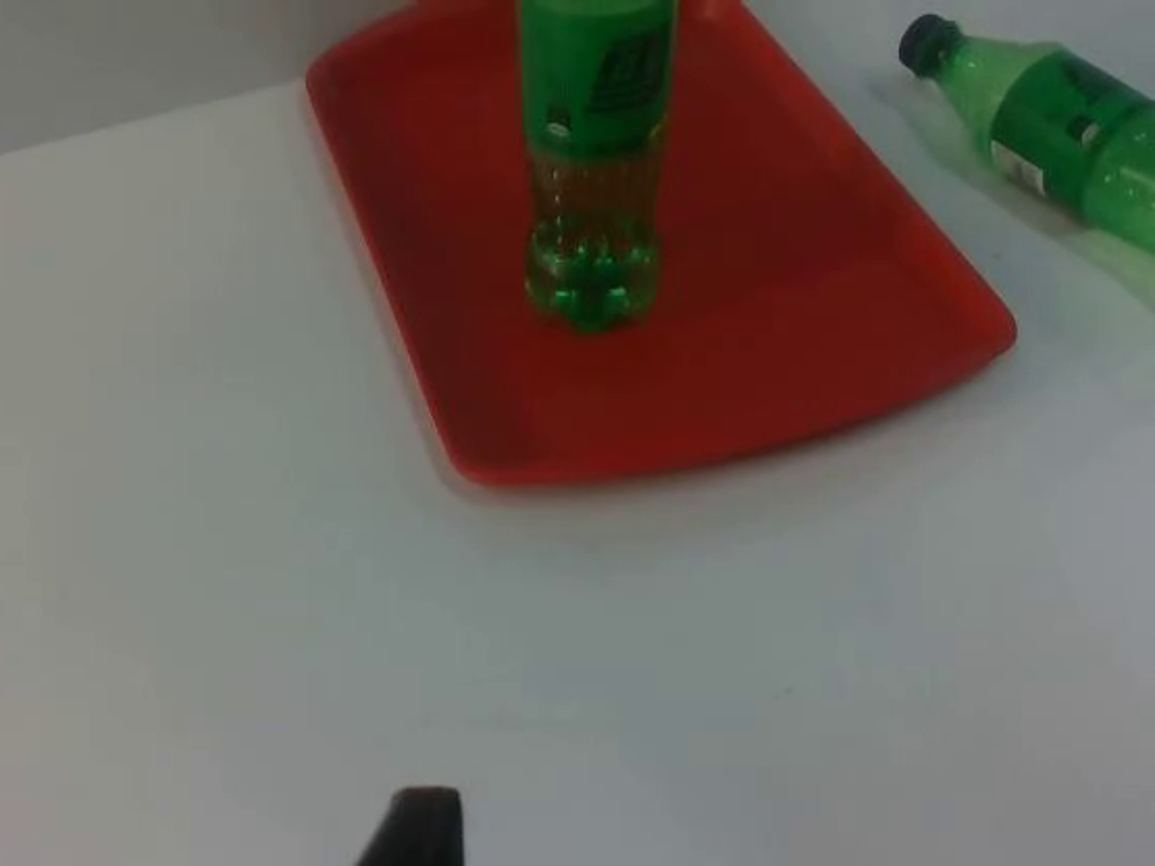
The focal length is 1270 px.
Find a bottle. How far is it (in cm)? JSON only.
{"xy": [598, 57], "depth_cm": 47.5}
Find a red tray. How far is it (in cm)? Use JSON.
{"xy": [818, 307], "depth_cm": 58.9}
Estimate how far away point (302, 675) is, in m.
0.48
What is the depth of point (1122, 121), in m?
0.58
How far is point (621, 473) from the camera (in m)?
0.52
